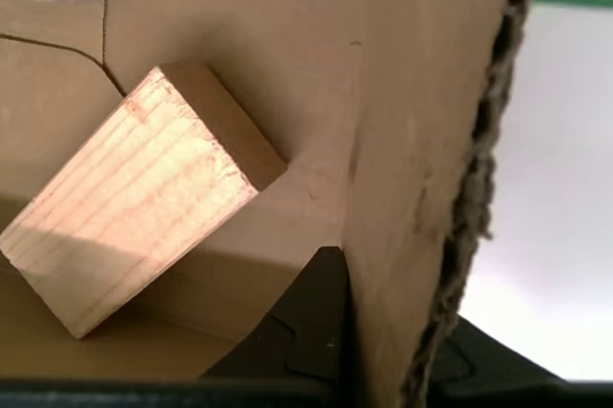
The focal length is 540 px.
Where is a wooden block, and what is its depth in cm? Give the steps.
Position in the image: (178, 158)
Opposite edges: (89, 141), (183, 252)
Apparent span = sqrt((183 - 89)^2 + (252 - 141)^2) = 145 px
Physical span: about 5.8 cm
Depth = focal length * physical span / apparent span = 540 * 5.8 / 145 = 21.6 cm
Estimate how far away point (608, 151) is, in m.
0.205
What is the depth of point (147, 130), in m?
0.204
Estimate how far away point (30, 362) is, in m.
0.233
